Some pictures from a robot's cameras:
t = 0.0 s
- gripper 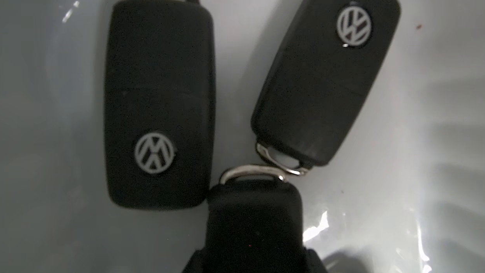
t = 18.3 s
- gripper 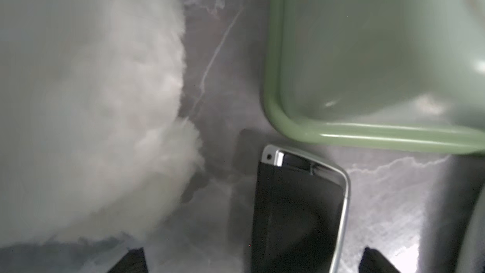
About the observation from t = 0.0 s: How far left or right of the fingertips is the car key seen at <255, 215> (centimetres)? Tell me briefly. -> Something like 0.1 centimeters to the left.
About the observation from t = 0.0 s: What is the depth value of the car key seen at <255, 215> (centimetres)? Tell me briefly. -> Depth: 8.0 centimeters.
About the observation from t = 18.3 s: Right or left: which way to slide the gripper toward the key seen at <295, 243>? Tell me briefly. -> Right, that's it.
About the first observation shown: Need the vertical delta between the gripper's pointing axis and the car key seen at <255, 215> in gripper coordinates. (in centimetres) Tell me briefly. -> Jog 2.6 centimeters up.
